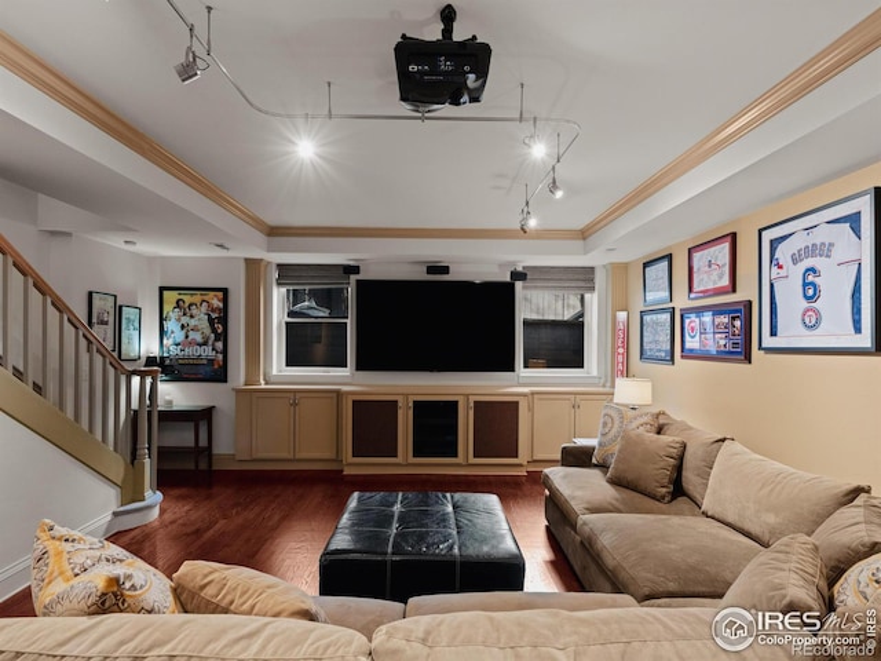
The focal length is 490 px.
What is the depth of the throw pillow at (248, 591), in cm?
121.5
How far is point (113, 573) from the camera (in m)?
1.119
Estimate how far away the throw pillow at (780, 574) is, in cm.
119.4
